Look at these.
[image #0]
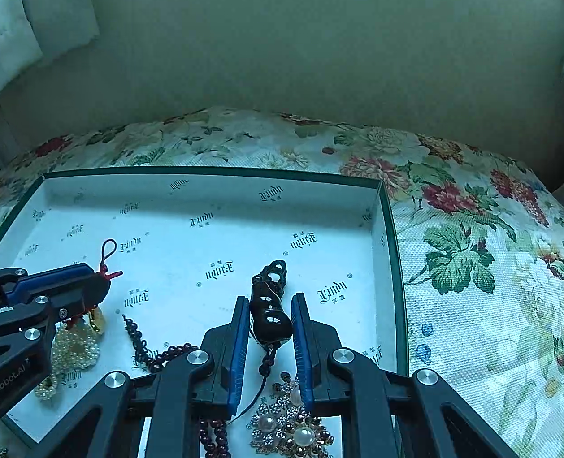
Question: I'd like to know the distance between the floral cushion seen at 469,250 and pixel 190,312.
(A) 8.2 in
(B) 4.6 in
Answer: (A) 8.2 in

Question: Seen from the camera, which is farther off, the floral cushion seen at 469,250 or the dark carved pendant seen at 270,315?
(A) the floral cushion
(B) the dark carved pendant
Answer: (A) the floral cushion

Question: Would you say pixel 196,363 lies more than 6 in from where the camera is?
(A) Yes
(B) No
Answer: (B) No

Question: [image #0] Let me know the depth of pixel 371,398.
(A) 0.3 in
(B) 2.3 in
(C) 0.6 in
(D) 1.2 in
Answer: (B) 2.3 in

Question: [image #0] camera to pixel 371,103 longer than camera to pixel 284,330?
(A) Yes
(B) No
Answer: (A) Yes

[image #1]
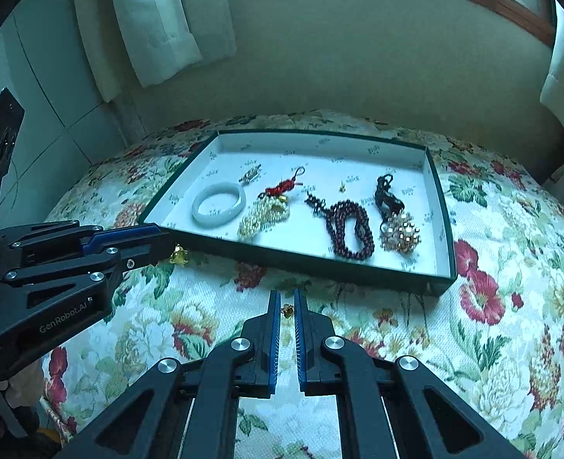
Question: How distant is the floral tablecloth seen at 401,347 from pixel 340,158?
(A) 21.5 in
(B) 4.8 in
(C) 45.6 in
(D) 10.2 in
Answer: (D) 10.2 in

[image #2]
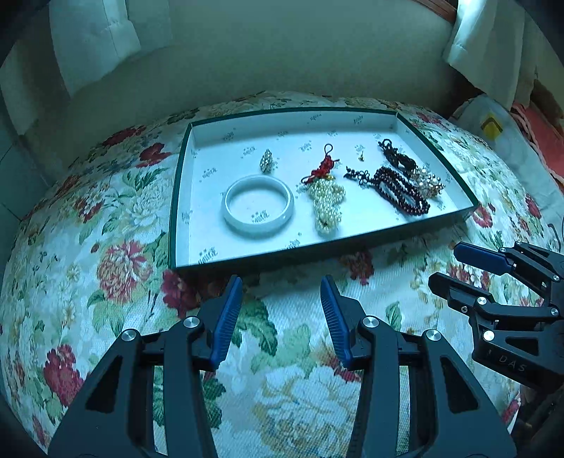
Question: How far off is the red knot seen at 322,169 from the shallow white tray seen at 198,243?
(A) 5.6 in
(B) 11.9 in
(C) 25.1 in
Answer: (A) 5.6 in

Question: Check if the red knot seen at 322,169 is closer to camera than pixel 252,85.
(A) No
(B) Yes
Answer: (B) Yes

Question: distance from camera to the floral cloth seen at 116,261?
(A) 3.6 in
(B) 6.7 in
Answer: (B) 6.7 in

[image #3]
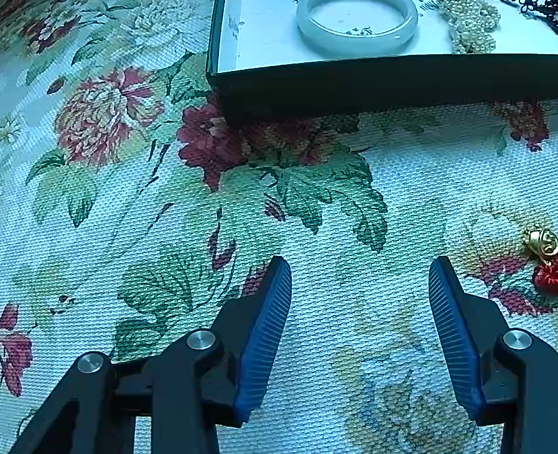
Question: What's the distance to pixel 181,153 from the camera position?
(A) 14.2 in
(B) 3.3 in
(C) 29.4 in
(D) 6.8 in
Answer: (D) 6.8 in

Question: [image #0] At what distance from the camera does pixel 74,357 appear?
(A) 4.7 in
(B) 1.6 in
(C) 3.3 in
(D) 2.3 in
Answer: (A) 4.7 in

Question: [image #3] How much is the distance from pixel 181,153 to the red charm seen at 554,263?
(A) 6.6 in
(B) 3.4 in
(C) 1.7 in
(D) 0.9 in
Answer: (A) 6.6 in

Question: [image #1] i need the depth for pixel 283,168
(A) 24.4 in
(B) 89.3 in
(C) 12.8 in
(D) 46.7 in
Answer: (C) 12.8 in

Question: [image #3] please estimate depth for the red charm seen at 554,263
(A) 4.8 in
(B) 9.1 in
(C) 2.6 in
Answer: (A) 4.8 in

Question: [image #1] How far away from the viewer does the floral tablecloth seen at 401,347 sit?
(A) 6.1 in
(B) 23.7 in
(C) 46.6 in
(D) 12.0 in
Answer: (A) 6.1 in

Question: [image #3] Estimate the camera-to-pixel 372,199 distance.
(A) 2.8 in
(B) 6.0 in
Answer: (B) 6.0 in

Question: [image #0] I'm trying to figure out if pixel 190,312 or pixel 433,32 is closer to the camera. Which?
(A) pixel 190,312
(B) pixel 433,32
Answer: (A) pixel 190,312

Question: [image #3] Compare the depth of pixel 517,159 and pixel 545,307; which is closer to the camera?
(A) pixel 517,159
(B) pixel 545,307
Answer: (B) pixel 545,307

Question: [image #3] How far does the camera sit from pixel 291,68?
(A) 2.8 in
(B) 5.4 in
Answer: (B) 5.4 in

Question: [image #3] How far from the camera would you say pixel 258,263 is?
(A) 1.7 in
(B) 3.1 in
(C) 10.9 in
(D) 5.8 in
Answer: (D) 5.8 in

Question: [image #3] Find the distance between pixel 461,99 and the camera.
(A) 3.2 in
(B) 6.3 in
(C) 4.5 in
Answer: (B) 6.3 in

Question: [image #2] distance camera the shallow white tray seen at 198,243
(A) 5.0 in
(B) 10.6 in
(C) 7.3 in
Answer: (C) 7.3 in

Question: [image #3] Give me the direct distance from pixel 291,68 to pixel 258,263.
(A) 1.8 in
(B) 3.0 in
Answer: (B) 3.0 in

